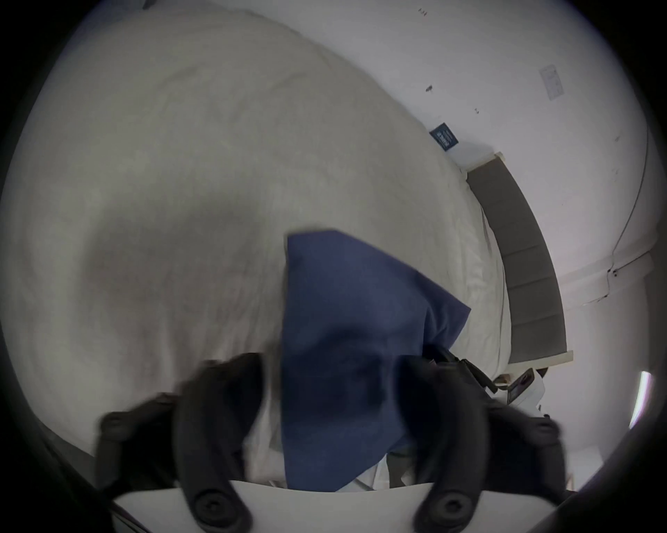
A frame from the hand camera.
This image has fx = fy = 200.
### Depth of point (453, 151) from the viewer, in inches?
29.5 in

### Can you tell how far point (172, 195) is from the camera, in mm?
124 mm

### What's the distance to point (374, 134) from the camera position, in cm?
36.2 cm

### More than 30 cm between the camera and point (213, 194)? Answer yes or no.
No

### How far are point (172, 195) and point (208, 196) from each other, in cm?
3.5 cm

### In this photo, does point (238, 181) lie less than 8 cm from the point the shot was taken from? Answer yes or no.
No

